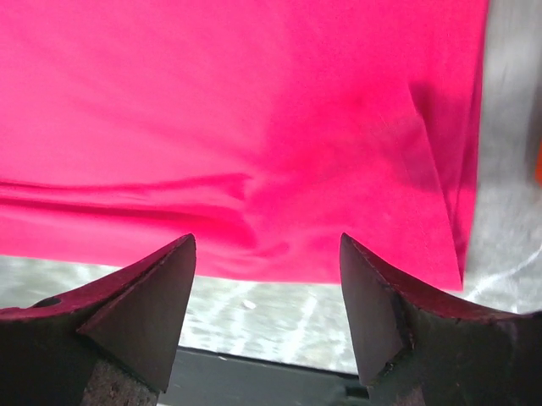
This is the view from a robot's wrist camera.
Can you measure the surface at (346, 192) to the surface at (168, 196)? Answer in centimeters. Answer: About 12.2cm.
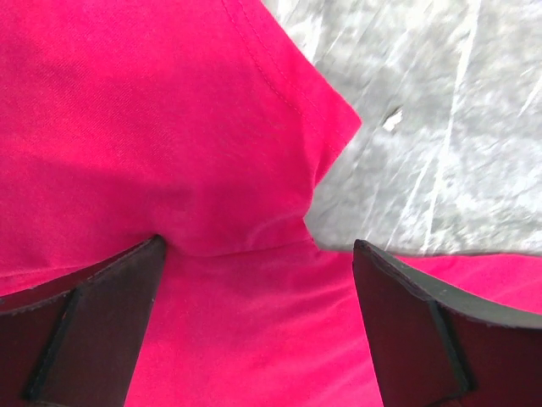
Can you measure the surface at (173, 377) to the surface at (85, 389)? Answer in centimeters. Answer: About 9.3cm.
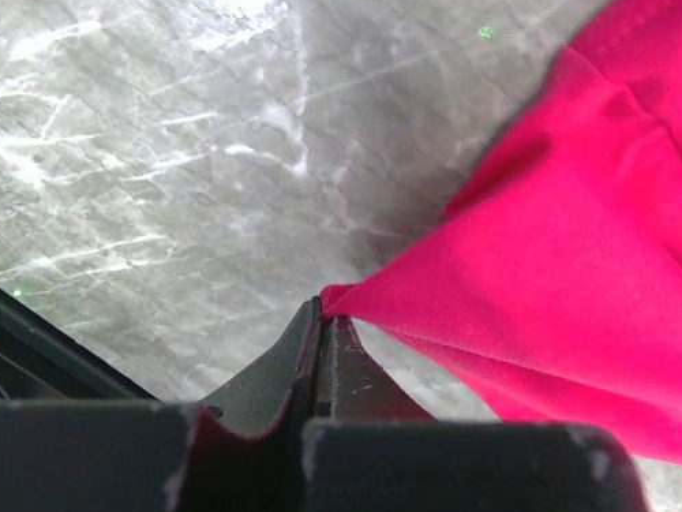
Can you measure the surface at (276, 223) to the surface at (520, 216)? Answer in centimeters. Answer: About 7.6cm.
